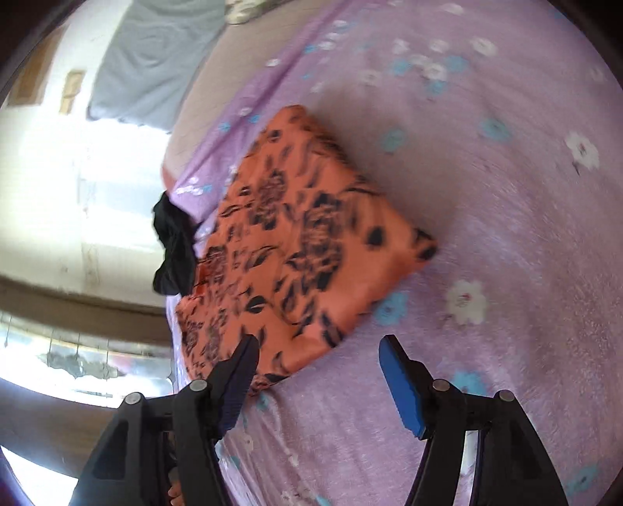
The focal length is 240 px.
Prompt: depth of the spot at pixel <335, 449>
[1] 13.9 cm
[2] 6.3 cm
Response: [1]

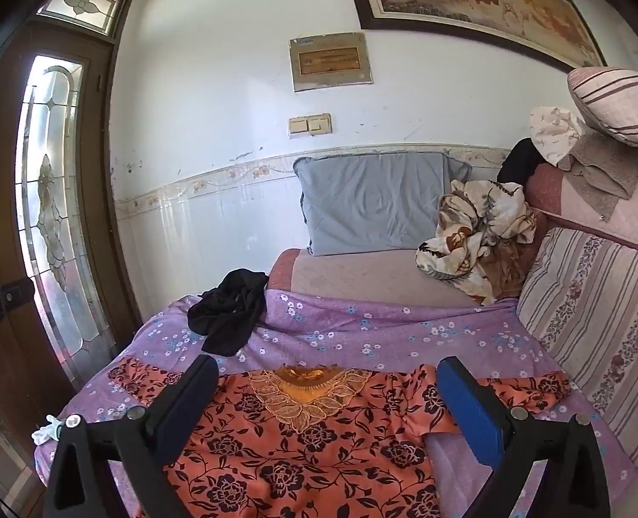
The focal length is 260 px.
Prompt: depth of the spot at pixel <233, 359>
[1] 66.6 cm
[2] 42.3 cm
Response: [1]

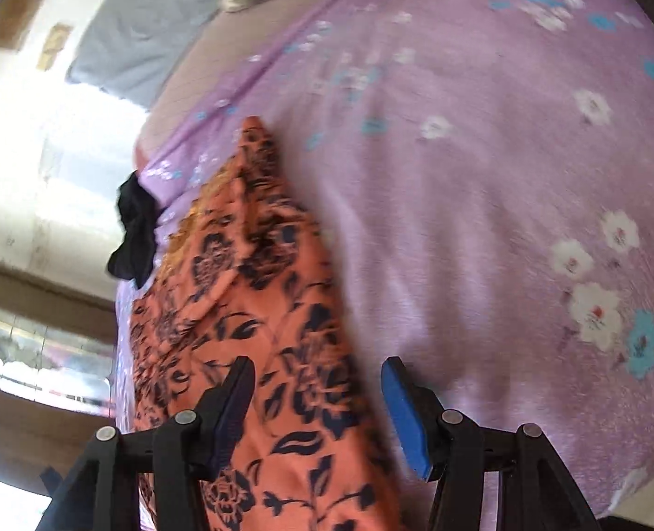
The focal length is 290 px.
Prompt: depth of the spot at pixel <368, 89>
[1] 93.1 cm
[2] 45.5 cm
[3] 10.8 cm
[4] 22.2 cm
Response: [4]

